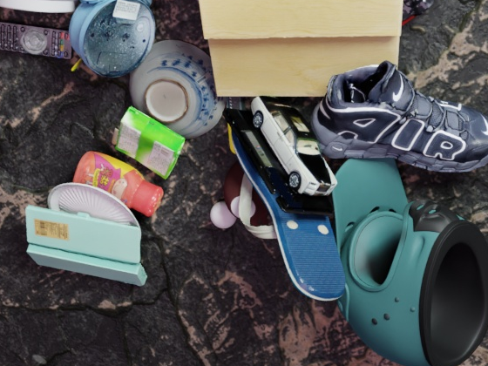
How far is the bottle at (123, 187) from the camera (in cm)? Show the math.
Edges: (79, 162), (161, 201)
Real size parallel to the image plane ≈ 13.8 cm
Size in pixels = √((161 - 79)² + (201 - 162)²) = 91 px
Focal length ≈ 800 px
Distance = focal length · real size / size in pixels = 800 · 13.8 / 91 = 121.3 cm
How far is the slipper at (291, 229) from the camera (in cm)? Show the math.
Edges: (232, 127), (310, 298)
Real size parallel to the image plane ≈ 25.2 cm
Size in pixels = √((310 - 232)² + (298 - 127)²) = 188 px
Distance = focal length · real size / size in pixels = 800 · 25.2 / 188 = 107.2 cm
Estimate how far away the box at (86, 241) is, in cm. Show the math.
Edges: (26, 232), (140, 255)
Real size parallel to the image plane ≈ 18.1 cm
Size in pixels = √((140 - 26)² + (255 - 232)²) = 116 px
Distance = focal length · real size / size in pixels = 800 · 18.1 / 116 = 124.8 cm
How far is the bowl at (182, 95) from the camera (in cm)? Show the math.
Edges: (137, 67), (221, 117)
Real size parallel to the image plane ≈ 14.0 cm
Size in pixels = √((221 - 137)² + (117 - 67)²) = 98 px
Distance = focal length · real size / size in pixels = 800 · 14.0 / 98 = 114.3 cm
